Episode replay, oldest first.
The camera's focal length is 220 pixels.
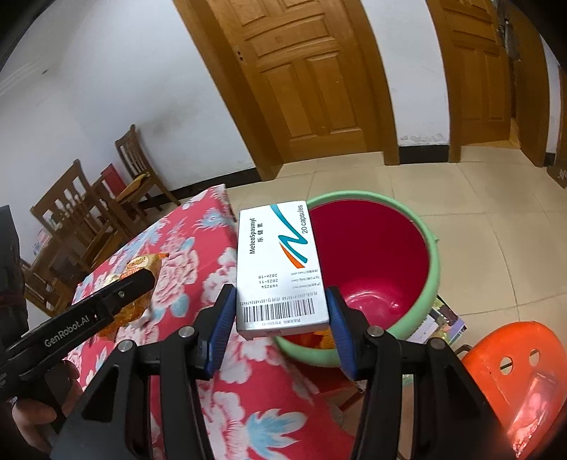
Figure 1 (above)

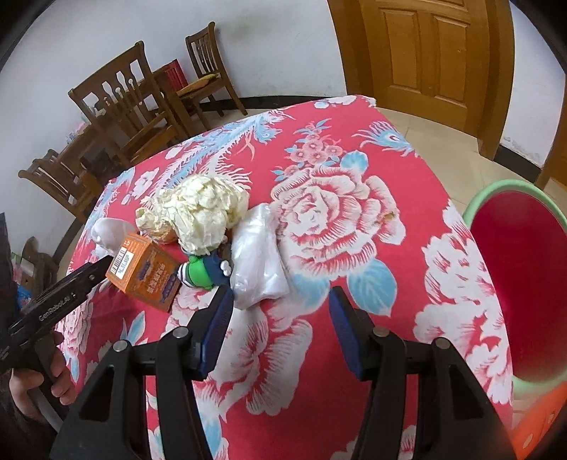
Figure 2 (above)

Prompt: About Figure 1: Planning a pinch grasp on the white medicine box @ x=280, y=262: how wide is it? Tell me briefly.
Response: Probably around 49 mm.

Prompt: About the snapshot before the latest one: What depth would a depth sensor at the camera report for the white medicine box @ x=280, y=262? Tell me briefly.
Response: 127 mm from the camera.

